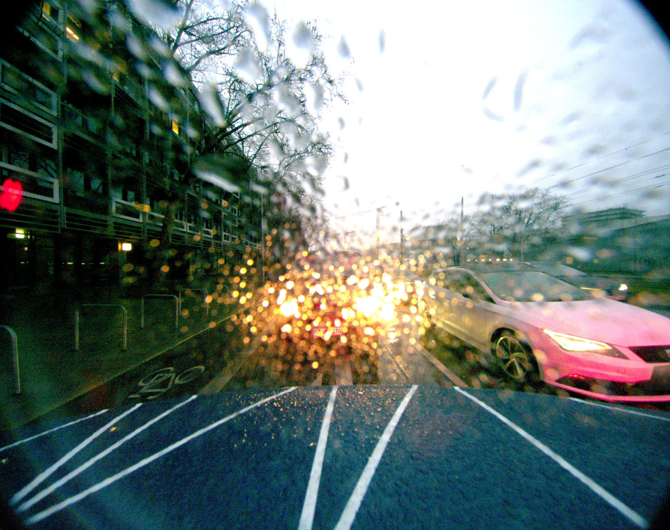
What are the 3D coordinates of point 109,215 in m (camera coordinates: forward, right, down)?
(13.62, -13.10, -2.98)

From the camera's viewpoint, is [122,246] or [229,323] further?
[122,246]

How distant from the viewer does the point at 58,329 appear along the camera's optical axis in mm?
6223

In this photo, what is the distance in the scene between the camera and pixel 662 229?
96.5ft

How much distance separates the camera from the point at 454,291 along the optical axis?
15.1 feet

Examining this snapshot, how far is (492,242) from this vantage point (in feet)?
203

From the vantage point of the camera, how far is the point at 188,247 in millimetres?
23033

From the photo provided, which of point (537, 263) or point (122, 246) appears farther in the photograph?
point (537, 263)

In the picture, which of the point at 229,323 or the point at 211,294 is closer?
the point at 229,323

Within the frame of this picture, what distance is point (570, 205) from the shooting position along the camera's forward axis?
54710 mm

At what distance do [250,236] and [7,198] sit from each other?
29.3 metres

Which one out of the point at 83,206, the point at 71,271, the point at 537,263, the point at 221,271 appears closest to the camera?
the point at 83,206

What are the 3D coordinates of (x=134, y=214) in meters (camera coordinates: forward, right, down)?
(16.62, -14.26, -3.77)

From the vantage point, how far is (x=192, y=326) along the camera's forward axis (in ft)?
22.0

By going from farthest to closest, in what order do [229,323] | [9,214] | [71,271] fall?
[71,271] > [9,214] > [229,323]

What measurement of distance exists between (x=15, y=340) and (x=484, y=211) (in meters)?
66.4

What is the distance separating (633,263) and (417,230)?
98.0 ft

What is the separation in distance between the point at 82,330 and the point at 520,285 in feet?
34.1

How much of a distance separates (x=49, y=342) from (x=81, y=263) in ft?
50.8

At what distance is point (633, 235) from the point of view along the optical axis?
106 ft

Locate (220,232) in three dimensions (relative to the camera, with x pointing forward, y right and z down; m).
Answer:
(30.93, -15.19, -4.59)

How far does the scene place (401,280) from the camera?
971 centimetres

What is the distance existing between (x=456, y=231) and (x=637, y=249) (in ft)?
131
